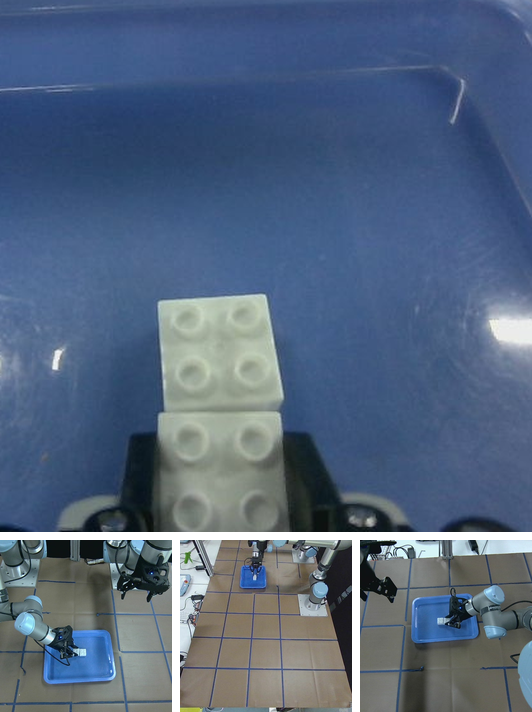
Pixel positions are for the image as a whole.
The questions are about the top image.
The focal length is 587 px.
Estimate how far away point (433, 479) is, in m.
0.165
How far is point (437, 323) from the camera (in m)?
0.190
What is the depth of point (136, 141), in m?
0.227
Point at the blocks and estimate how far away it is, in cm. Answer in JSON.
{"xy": [221, 350], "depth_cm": 16.0}
